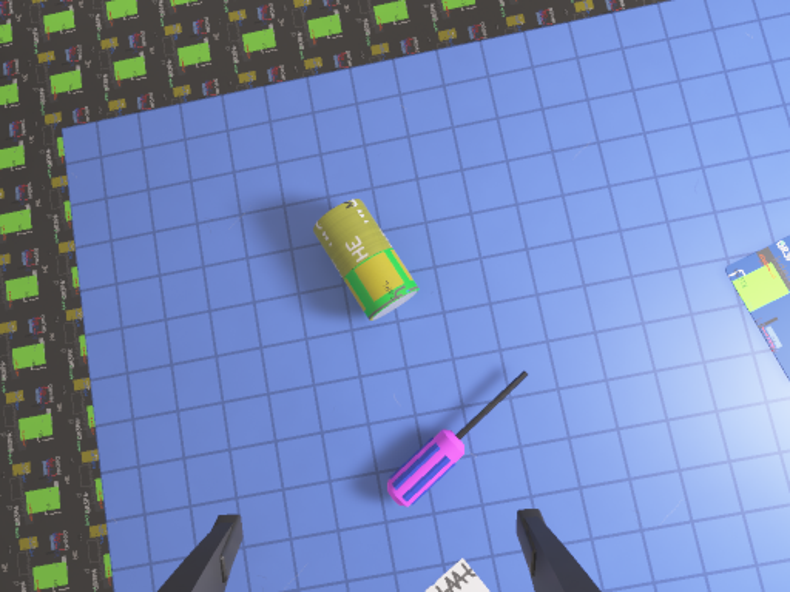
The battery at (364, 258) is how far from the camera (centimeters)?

27.1 centimeters

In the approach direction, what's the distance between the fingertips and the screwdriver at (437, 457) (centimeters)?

10.7 centimeters

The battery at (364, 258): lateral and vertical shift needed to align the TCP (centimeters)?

0.9 centimeters left and 5.7 centimeters up

